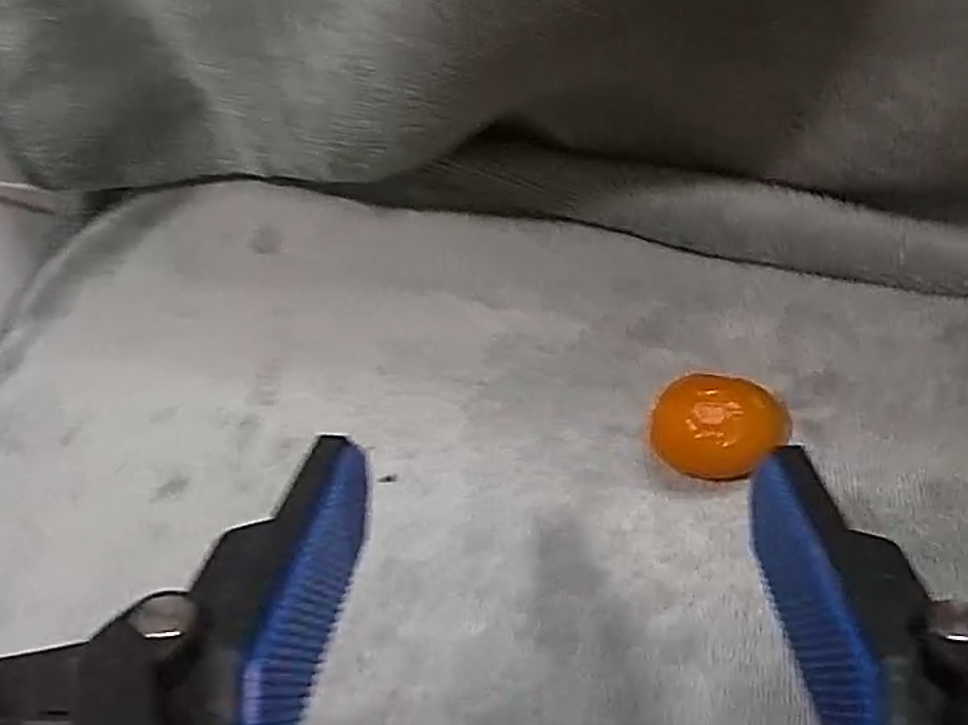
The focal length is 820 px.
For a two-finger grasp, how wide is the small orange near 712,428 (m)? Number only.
0.029
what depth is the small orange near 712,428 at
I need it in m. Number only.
0.164
